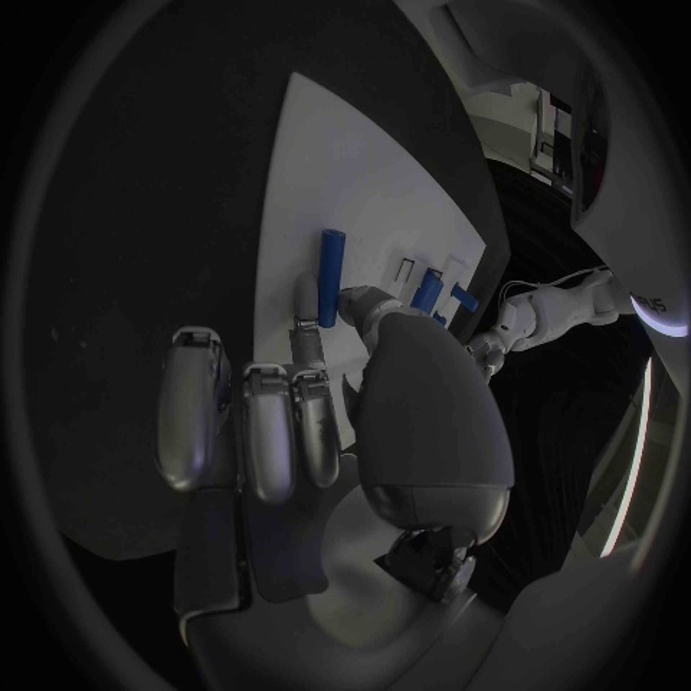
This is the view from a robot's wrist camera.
Ranking the spot at (457, 167) and the spot at (248, 303) by distance from the camera, which comes out farther? -> The spot at (457, 167) is deeper.
The task board near (362, 173) from the spot at (457, 167), distance? Measure in centimetres. -> ~13.5cm
camera to the task board near (362, 173) distance pls
Measure in centimetres. -> It's roughly 11.0cm from the lens.
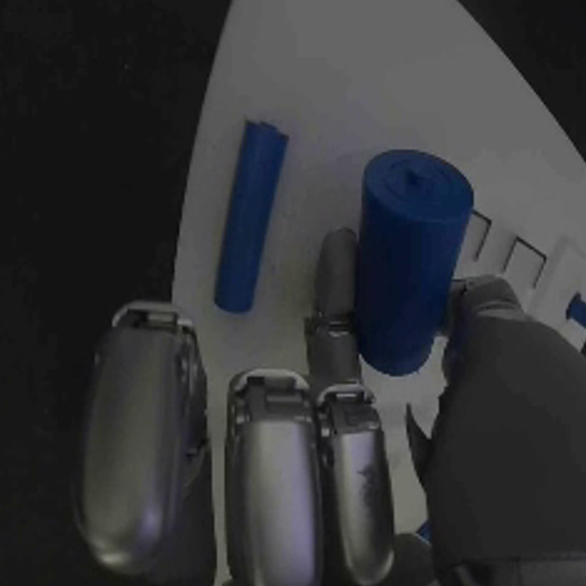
Ranking the spot at (564, 218) and the board near (327, 23) by distance from the camera, which comes out farther? -> The spot at (564, 218) is deeper.
The thin blue bar near (243, 208) from the board near (327, 23), distance? Measure in centimetres. -> ~6.1cm
camera to the thin blue bar near (243, 208) distance pls
Measure in centimetres. -> It's roughly 10.9cm from the lens.
